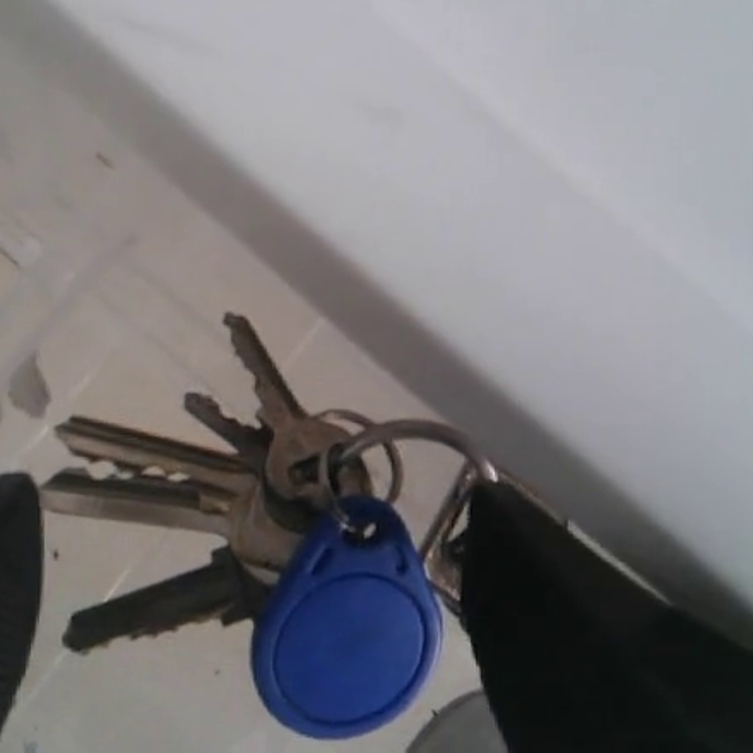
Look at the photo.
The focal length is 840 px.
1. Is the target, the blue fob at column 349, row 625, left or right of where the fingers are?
Right
